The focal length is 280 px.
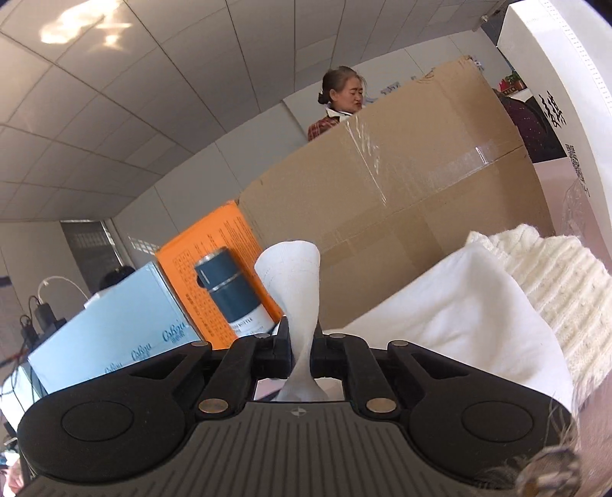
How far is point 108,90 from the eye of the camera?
5.278 ft

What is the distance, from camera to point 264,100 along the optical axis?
135.54 inches

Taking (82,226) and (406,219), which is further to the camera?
(82,226)

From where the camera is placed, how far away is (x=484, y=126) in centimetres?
27.4

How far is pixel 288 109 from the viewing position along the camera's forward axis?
3811mm

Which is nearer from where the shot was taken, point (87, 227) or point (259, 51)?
point (259, 51)

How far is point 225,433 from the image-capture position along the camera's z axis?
0.05 metres

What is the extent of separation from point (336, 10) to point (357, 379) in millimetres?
3235

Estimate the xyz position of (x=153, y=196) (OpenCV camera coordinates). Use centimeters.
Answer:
(-217.9, -88.7, 394.1)

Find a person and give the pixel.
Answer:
[340,99]

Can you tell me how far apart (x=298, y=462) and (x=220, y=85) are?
127.22 inches

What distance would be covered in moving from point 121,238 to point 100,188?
1315 mm

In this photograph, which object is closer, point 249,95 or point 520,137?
point 520,137

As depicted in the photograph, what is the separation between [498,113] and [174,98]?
2.84 meters

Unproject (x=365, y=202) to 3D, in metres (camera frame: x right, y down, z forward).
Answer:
(0.090, -0.067, 0.361)

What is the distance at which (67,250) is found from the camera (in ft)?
9.08

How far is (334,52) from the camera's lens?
9.766ft

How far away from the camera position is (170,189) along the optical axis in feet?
12.90
